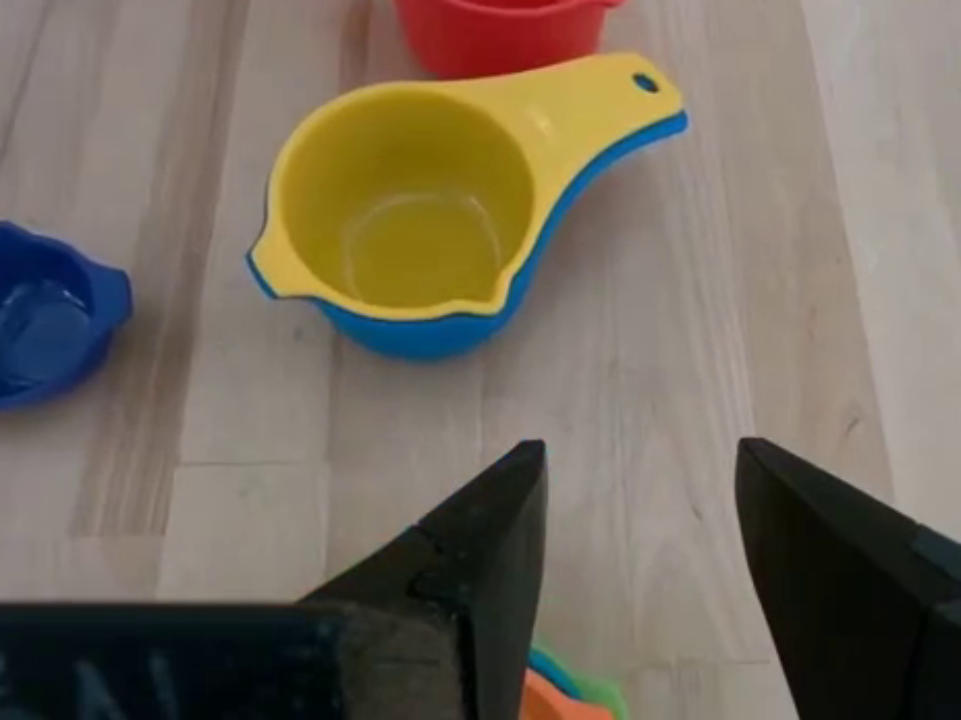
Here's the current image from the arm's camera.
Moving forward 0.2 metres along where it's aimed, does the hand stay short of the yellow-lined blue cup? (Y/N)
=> N.
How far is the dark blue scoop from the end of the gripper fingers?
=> 0.208 metres.
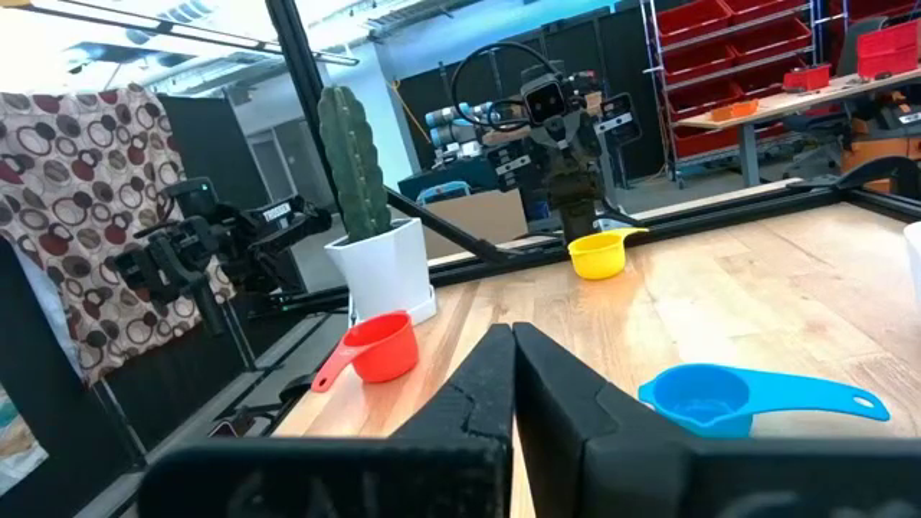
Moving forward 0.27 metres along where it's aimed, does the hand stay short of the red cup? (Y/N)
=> Y.
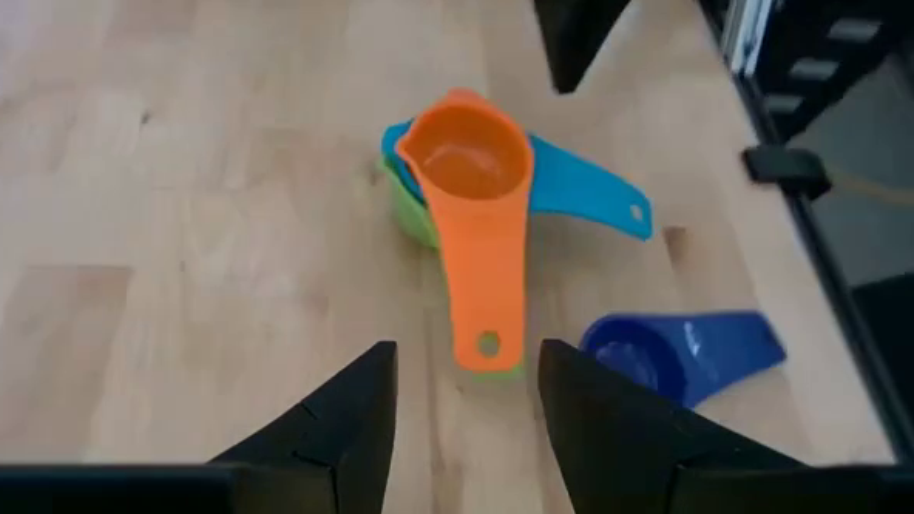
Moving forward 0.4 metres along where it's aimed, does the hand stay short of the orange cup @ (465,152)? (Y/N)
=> N.
